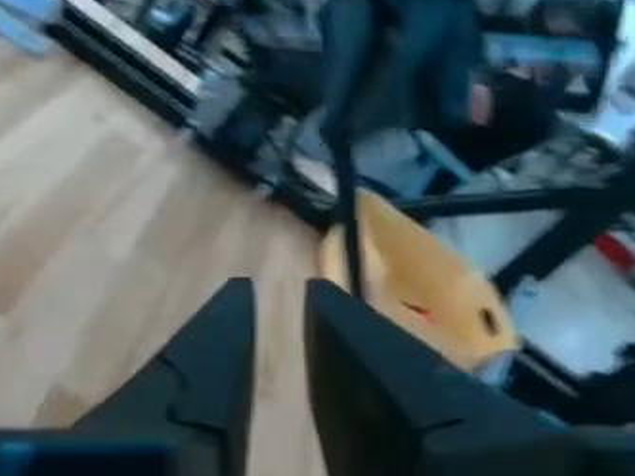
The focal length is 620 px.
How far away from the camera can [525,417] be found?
0.214 feet

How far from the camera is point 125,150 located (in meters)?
0.575

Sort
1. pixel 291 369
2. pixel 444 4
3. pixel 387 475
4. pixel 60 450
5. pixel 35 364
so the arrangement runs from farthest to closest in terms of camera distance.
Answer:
pixel 291 369
pixel 35 364
pixel 444 4
pixel 387 475
pixel 60 450

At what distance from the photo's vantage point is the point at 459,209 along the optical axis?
0.722 metres

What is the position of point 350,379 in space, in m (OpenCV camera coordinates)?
(0.004, 0.017, 0.079)

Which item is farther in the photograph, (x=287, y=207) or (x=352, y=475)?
(x=287, y=207)

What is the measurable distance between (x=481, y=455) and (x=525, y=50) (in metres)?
0.309

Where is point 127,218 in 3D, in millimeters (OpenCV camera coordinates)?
(-159, -16, 501)

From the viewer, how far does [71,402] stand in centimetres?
34.3

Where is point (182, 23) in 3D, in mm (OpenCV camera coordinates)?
(-560, -891, 2480)

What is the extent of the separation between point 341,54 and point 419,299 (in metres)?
0.441

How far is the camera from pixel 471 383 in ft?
0.235

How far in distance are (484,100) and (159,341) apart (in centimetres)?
26.2

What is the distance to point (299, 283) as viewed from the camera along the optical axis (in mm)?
621

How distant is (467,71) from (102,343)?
0.892 ft

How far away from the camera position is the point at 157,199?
0.553 meters

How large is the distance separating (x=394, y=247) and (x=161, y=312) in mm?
333

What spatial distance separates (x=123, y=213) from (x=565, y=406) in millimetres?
633

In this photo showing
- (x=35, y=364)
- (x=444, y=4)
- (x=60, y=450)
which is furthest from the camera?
(x=35, y=364)

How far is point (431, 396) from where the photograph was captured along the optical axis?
6.8cm

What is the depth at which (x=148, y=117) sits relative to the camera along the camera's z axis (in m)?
0.656

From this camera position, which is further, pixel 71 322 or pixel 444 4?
pixel 71 322

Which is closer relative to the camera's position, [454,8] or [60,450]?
[60,450]
